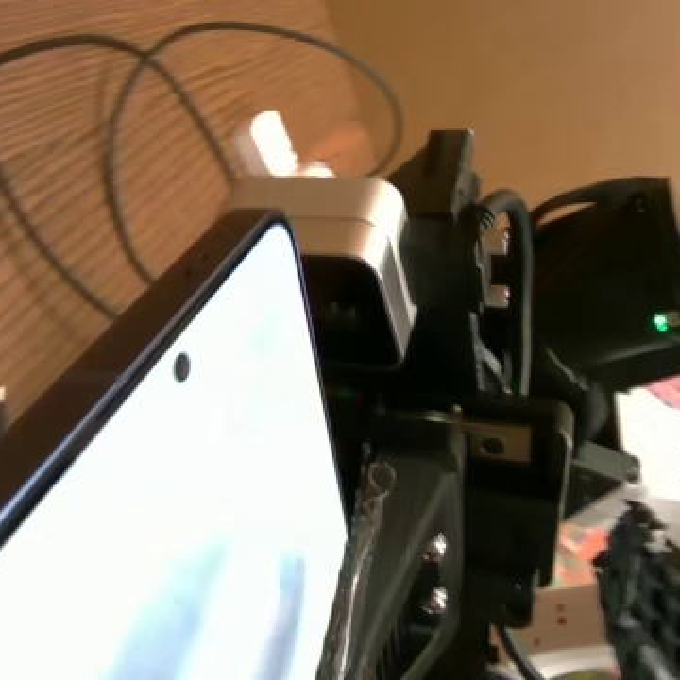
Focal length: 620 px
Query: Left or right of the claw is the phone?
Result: left
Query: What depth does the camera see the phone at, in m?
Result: 0.061
